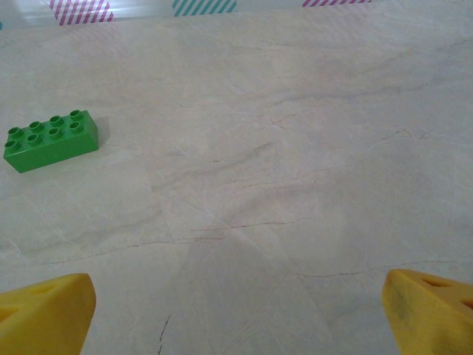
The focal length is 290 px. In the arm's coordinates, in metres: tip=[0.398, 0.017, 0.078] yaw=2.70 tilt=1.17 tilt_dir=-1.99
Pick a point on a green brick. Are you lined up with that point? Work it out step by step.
Green brick: at (50, 139)
Where the gripper would land, going straight down: (245, 339)
Gap right in the image ≈ -0.153 m
Gap up in the image ≈ 0.144 m
Image right, in the arm's axes = (cos(yaw), sin(yaw)) = (cos(2.70), sin(2.70)) = (-0.904, 0.427)
Image up, in the arm's axes = (-sin(yaw), cos(yaw)) = (-0.427, -0.904)
Move = gap right · image right + gap up · image up = -0.153 · (-0.904, 0.427) + 0.144 · (-0.427, -0.904) = (0.077, -0.196) m
Goal = tip + move = (0.398, 0.017) + (0.077, -0.196) = (0.475, -0.179) m
Length of the move = √(0.077² + (-0.196)²) = 0.211 m
Lined up (within 0.02 m)? 0.211 ≥ 0.02, so no
